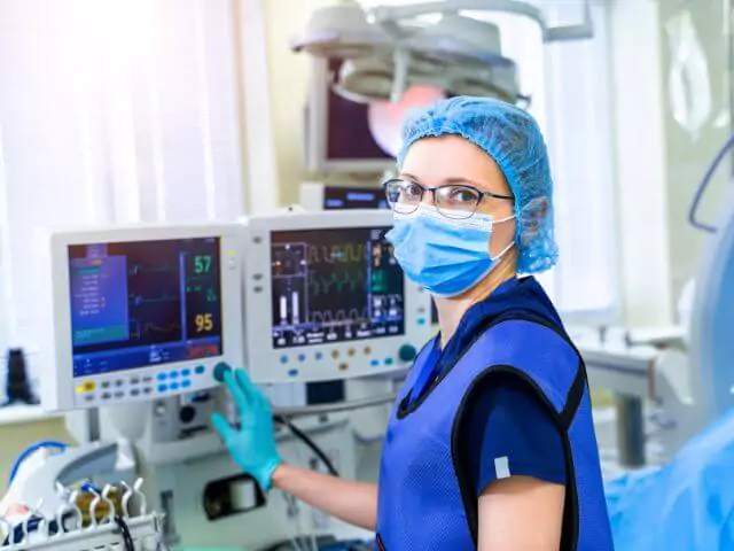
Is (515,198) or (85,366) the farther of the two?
(85,366)

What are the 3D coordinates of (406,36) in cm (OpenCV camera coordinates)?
(9, -57, 193)

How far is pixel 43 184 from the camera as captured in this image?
85.7 inches

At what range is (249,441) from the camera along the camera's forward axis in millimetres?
1522

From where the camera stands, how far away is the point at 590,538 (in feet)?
3.31

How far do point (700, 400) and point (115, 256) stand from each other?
1443 millimetres

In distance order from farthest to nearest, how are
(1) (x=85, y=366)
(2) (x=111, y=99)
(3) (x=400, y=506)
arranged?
(2) (x=111, y=99) → (1) (x=85, y=366) → (3) (x=400, y=506)

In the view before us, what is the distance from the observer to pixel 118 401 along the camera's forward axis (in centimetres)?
140

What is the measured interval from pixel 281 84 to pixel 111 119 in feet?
1.85

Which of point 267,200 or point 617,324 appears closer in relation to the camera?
point 267,200

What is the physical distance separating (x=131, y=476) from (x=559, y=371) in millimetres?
909

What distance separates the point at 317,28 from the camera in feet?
6.30

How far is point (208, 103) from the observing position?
2.35 meters

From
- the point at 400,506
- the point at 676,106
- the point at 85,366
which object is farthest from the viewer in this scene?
the point at 676,106

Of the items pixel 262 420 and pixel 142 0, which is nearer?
pixel 262 420

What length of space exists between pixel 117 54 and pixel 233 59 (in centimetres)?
34

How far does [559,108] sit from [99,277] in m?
2.27

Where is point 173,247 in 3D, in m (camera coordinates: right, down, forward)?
(-0.34, -0.05, 1.45)

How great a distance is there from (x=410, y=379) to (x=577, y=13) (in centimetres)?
198

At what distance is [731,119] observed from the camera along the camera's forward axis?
317 centimetres

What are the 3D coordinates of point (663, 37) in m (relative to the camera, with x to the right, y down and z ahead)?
(1.14, -0.91, 3.12)

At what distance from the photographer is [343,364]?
1.66 meters

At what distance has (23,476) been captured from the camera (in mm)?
1378
